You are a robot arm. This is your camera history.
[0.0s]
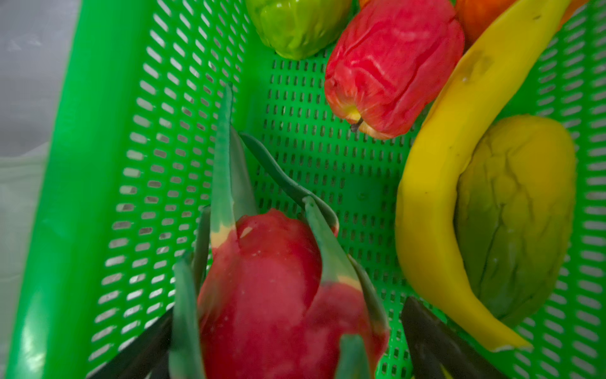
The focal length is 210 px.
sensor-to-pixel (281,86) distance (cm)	16.9
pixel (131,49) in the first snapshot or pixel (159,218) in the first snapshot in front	pixel (131,49) in the first snapshot
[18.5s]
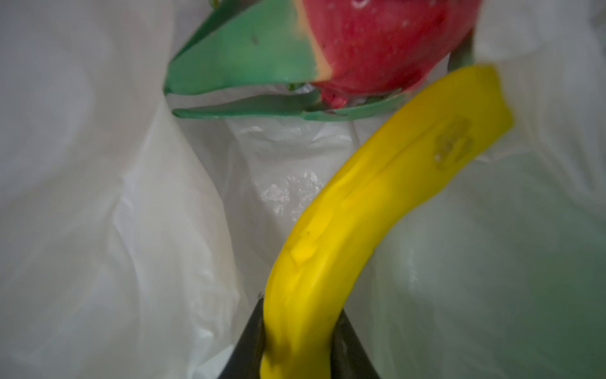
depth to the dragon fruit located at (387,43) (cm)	6.5
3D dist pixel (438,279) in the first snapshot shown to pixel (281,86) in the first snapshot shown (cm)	16.1
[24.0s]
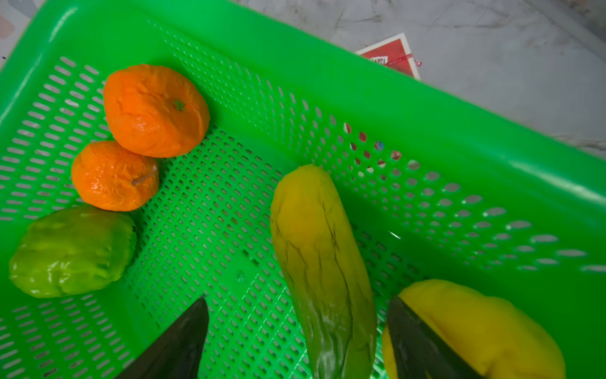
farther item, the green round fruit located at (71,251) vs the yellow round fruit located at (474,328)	green round fruit
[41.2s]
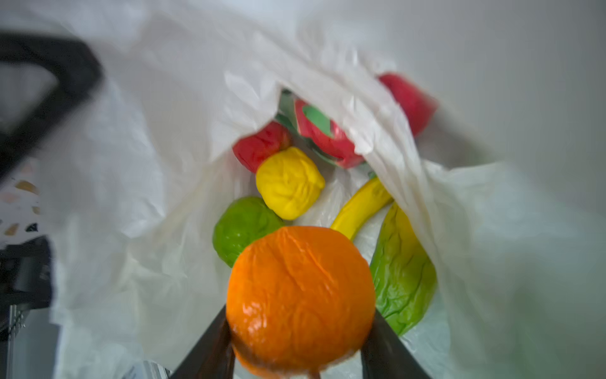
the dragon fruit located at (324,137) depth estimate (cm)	17.6
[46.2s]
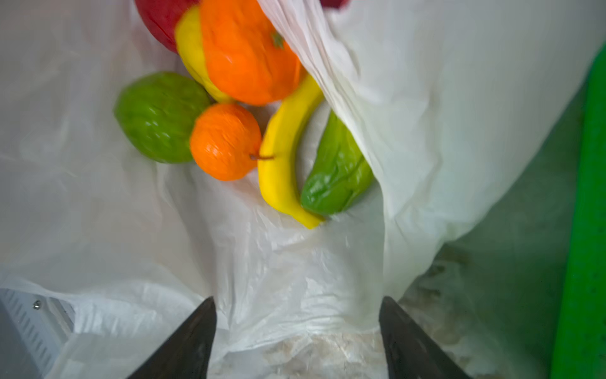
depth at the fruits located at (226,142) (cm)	15.3
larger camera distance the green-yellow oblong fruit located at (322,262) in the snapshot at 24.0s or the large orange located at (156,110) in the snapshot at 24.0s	large orange
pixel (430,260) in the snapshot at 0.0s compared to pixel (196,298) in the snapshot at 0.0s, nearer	pixel (196,298) in the snapshot at 0.0s
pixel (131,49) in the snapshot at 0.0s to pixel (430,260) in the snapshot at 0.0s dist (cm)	17.3
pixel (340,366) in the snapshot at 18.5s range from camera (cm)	6.6
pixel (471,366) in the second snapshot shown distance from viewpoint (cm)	12.4
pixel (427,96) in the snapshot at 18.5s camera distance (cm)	6.1
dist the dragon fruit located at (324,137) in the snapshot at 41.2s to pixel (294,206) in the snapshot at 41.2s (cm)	7.0
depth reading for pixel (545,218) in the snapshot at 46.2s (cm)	13.9
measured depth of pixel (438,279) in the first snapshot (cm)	11.6
